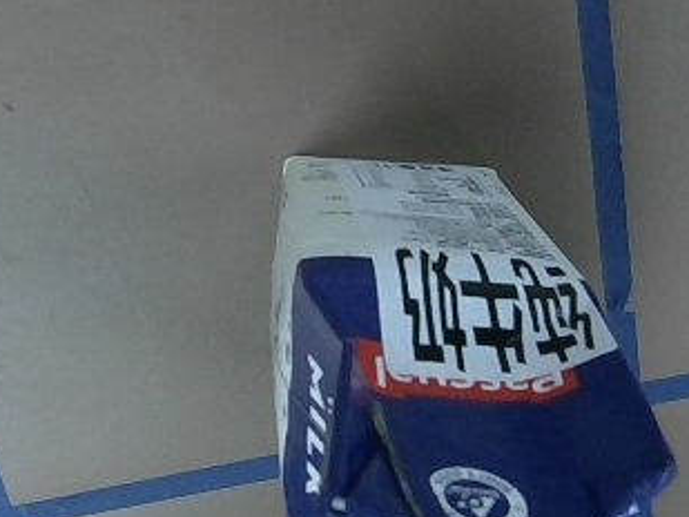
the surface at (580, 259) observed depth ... 36.6 centimetres
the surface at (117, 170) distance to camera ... 34.5 centimetres
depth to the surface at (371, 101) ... 34.4 centimetres
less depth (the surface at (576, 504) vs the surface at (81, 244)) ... the surface at (576, 504)
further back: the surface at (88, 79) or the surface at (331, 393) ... the surface at (88, 79)
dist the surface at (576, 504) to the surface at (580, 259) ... 18.8 centimetres
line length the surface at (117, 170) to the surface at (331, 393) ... 15.5 centimetres
